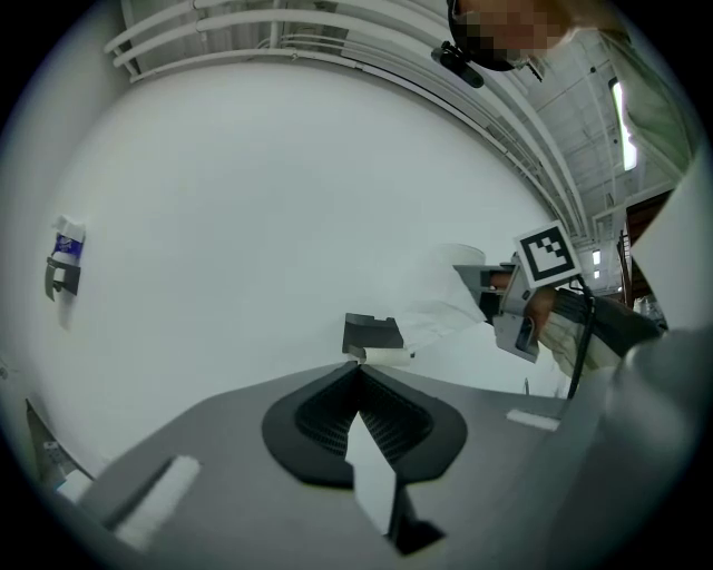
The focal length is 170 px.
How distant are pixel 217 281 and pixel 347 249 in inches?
12.45

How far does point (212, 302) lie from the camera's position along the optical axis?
0.985 feet

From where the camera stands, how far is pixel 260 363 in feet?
1.022

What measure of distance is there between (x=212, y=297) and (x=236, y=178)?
1.080ft

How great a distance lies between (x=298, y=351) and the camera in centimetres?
34.2

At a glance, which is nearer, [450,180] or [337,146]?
[337,146]

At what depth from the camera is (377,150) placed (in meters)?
0.545

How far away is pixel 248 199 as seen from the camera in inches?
14.37

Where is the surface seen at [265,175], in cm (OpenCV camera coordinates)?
(-25.7, -30.6, 39.1)

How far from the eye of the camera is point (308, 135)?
18.30 inches

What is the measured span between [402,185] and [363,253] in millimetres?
326

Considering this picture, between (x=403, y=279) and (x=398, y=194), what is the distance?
30.2cm

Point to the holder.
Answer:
[372, 333]

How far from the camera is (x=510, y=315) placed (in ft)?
0.544

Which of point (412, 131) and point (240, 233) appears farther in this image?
point (412, 131)

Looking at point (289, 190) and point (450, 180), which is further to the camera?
point (450, 180)

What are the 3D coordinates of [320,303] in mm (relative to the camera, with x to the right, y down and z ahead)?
(-85, 45, 378)

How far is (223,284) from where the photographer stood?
0.315m
